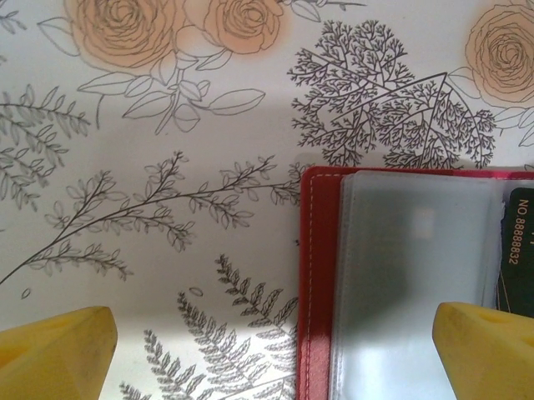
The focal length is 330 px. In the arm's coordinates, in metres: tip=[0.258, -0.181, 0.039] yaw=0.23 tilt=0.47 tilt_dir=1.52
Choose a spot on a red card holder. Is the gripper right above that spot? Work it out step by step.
Red card holder: pixel (321, 181)
Going straight down, the gripper lands at: (265, 293)
Gap right in the image ≈ 0.021 m
Gap up in the image ≈ 0.041 m
Image right, in the arm's axes = (cos(yaw), sin(yaw)) = (cos(0.23), sin(0.23)) = (0.974, 0.228)
Image up, in the arm's axes = (-sin(yaw), cos(yaw)) = (-0.228, 0.974)
Move = gap right × image right + gap up × image up = 0.021 × (0.974, 0.228) + 0.041 × (-0.228, 0.974) = (0.011, 0.045) m
Goal = tip + move = (0.258, -0.181) + (0.011, 0.045) = (0.269, -0.136) m
Distance to move = √(0.011² + 0.045²) = 0.046 m
Lined up (within 0.02 m)? 0.046 ≥ 0.02, so no
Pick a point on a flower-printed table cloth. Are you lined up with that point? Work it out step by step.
Flower-printed table cloth: pixel (165, 122)
Going straight down, the gripper lands at: (265, 293)
Gap right in the image ≈ -0.034 m
Gap up in the image ≈ 0.064 m
Image right, in the arm's axes = (cos(yaw), sin(yaw)) = (cos(0.23), sin(0.23)) = (0.974, 0.228)
Image up, in the arm's axes = (-sin(yaw), cos(yaw)) = (-0.228, 0.974)
Move = gap right × image right + gap up × image up = -0.034 × (0.974, 0.228) + 0.064 × (-0.228, 0.974) = (-0.048, 0.055) m
Goal = tip + move = (0.258, -0.181) + (-0.048, 0.055) = (0.210, -0.126) m
Distance to move = √((-0.048)² + 0.055²) = 0.073 m
Lined up (within 0.02 m)? 0.073 ≥ 0.02, so no
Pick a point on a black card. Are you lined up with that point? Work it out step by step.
Black card: pixel (516, 279)
Going straight down, the gripper lands at: (265, 293)
Gap right in the image ≈ 0.092 m
Gap up in the image ≈ 0.003 m
Image right, in the arm's axes = (cos(yaw), sin(yaw)) = (cos(0.23), sin(0.23)) = (0.974, 0.228)
Image up, in the arm's axes = (-sin(yaw), cos(yaw)) = (-0.228, 0.974)
Move = gap right × image right + gap up × image up = 0.092 × (0.974, 0.228) + 0.003 × (-0.228, 0.974) = (0.089, 0.024) m
Goal = tip + move = (0.258, -0.181) + (0.089, 0.024) = (0.347, -0.157) m
Distance to move = √(0.089² + 0.024²) = 0.092 m
Lined up (within 0.02 m)? 0.092 ≥ 0.02, so no
